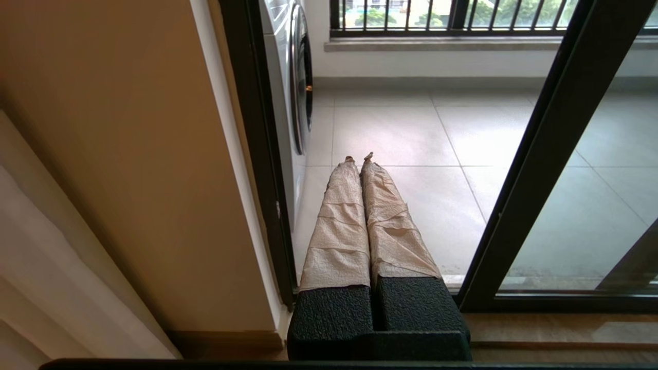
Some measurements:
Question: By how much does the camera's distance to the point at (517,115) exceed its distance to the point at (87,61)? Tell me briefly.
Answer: 1.466 m more distance.

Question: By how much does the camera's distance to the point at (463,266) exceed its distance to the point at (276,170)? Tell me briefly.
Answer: 0.473 m more distance.

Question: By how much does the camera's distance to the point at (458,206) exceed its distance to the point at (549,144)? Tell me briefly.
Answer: 0.745 m more distance.

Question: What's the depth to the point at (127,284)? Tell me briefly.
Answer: Estimated at 0.674 m.

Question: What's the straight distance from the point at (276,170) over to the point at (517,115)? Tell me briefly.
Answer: Just about 1.746 m.

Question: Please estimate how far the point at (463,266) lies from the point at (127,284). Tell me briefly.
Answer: About 0.969 m.

